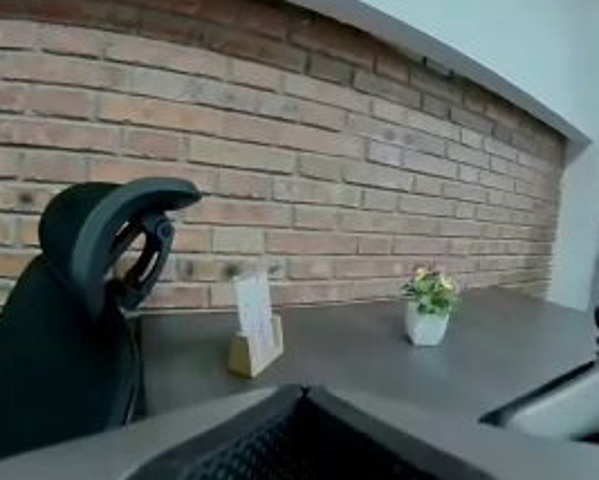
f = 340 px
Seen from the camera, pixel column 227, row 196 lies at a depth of 0.663 meters.
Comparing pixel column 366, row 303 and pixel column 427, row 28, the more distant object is pixel column 366, row 303.
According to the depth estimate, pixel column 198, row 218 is 0.644 meters from the camera.
